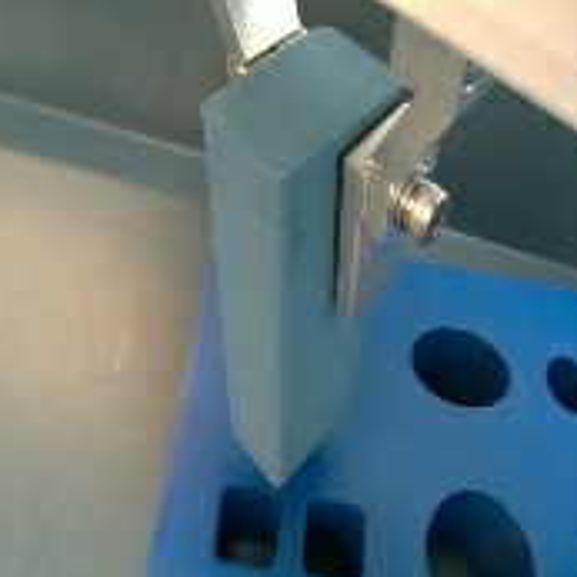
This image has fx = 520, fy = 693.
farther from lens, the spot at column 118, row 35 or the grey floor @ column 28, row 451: spot at column 118, row 35
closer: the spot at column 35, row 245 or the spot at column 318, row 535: spot at column 318, row 535
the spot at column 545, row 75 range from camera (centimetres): 7.1
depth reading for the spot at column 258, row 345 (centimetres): 14.6
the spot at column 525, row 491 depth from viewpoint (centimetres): 20.5
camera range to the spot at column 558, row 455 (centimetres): 21.4
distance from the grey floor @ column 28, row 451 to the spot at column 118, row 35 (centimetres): 19.9
